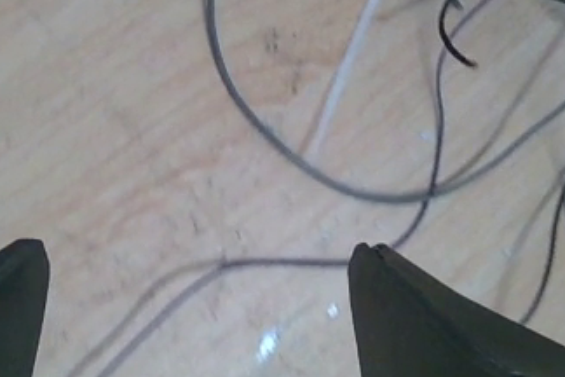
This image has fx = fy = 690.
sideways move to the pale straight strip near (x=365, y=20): 82 millimeters right
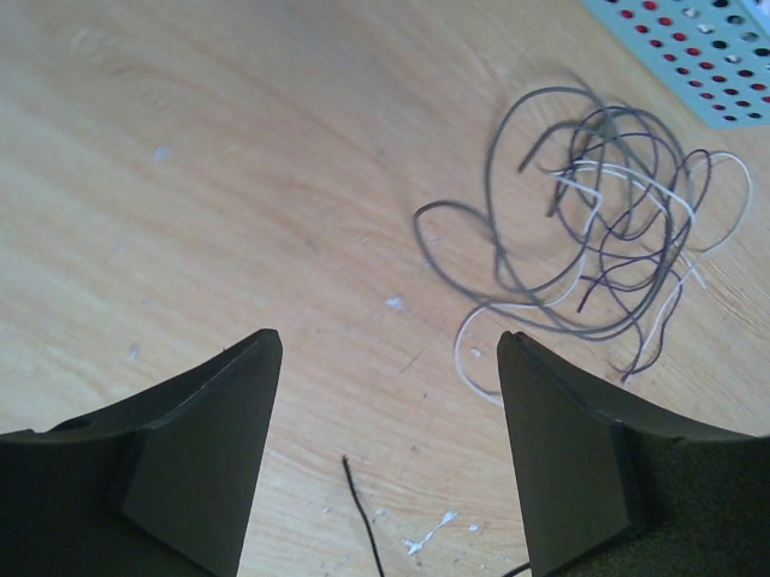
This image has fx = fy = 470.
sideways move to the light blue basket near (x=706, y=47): 194 millimeters right
